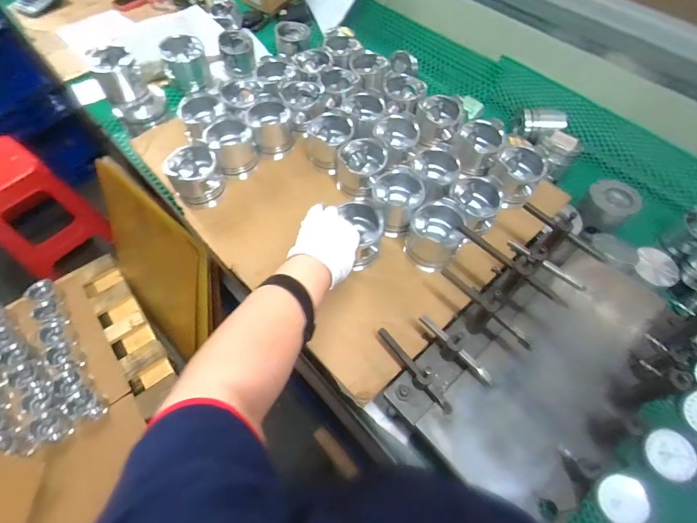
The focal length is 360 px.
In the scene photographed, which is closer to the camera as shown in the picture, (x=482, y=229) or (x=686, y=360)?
(x=686, y=360)

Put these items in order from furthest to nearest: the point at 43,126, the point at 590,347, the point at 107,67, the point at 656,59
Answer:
the point at 43,126 → the point at 107,67 → the point at 656,59 → the point at 590,347

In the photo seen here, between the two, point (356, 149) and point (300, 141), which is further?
point (300, 141)

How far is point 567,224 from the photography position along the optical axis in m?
0.594

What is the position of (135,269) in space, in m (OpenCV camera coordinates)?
(-0.881, 0.034, 1.508)

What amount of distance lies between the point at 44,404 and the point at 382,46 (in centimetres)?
172.7

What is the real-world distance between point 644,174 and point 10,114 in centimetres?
269.9

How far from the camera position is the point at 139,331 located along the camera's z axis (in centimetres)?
147.2

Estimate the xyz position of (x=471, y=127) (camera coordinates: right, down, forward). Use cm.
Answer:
(26.3, -28.6, 77.8)

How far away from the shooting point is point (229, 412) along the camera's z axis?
27.5cm

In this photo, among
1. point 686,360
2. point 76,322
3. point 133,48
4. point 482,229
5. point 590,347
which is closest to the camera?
point 686,360

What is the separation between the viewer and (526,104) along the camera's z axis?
3.596ft

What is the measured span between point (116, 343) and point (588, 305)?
1.589 meters

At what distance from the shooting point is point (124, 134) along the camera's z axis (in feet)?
3.120

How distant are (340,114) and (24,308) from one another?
1.552 m

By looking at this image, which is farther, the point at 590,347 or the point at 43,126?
the point at 43,126

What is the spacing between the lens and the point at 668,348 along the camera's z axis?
50.6 centimetres

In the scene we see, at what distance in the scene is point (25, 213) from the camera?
5.045ft

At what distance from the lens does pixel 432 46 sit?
1.188 m

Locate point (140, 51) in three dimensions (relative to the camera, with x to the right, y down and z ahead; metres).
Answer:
(-0.684, -0.692, 1.200)

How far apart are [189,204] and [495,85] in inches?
38.16

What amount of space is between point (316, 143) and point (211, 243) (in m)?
0.287

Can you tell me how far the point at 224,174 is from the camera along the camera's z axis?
0.703 m
